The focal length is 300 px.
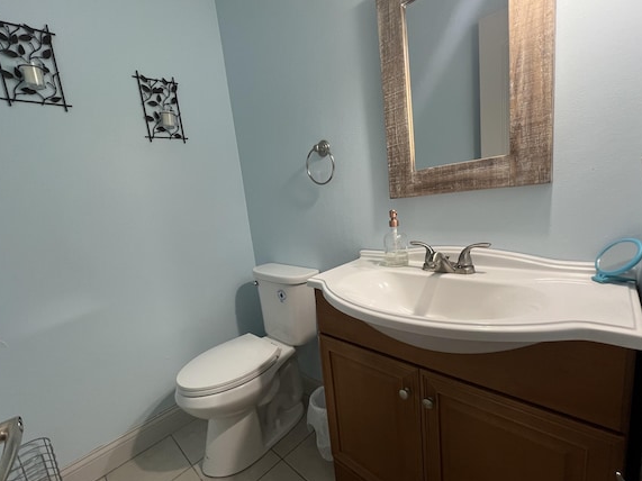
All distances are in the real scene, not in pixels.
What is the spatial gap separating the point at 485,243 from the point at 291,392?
1.22 meters

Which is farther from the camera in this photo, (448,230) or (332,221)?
(332,221)

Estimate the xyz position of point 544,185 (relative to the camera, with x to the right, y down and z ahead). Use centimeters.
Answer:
(60, -15, 86)

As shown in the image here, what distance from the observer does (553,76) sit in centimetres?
81

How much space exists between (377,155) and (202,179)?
963 mm

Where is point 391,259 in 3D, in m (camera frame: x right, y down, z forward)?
(0.25, 0.07, 1.12)

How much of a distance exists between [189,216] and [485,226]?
1359 millimetres

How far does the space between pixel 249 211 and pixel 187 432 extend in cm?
125

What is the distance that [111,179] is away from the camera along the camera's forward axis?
1.33m

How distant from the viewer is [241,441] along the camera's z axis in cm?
129

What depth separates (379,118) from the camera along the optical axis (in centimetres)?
116

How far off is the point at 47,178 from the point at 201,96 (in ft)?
2.71

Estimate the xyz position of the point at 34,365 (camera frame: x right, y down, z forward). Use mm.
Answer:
(-1146, 501, 1142)

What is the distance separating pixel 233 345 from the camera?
1434mm

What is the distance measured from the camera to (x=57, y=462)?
3.94 feet

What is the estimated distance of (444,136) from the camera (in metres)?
1.02

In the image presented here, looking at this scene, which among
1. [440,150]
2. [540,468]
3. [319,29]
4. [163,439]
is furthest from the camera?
[163,439]

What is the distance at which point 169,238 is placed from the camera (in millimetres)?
1512

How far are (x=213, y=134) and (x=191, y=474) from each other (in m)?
1.67

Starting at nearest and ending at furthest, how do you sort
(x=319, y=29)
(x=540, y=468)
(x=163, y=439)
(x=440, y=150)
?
(x=540, y=468) < (x=440, y=150) < (x=319, y=29) < (x=163, y=439)

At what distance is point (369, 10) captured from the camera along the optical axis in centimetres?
111

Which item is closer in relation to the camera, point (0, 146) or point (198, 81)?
point (0, 146)
